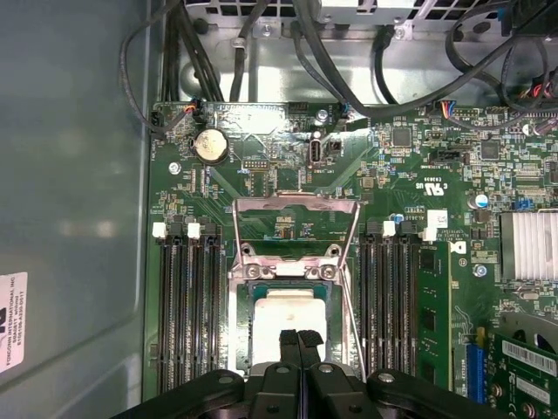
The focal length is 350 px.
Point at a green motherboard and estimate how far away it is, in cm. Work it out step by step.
Pixel: (431, 183)
Edges: (147, 250), (501, 253)
Size in the image = √((501 - 147)² + (253 - 250)²) = 354 px
Real size ≈ 22.5 cm
Distance = focal length · real size / size in the image = 350 · 22.5 / 354 = 22.2 cm
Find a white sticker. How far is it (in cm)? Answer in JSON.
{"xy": [521, 384], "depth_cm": 17.4}
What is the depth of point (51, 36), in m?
0.123
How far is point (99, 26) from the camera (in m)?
0.161
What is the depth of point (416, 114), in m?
0.226
